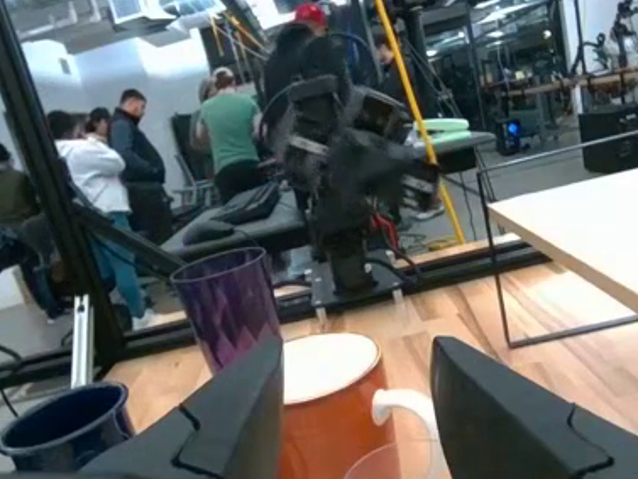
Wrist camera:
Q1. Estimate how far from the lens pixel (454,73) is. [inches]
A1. It's roughly 162.6 inches from the lens.

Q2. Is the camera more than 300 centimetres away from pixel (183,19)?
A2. yep

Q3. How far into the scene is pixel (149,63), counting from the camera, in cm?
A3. It's 445.6 centimetres away.

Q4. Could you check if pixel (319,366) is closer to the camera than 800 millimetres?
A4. yep

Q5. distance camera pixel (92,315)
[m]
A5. The depth is 0.762 metres.

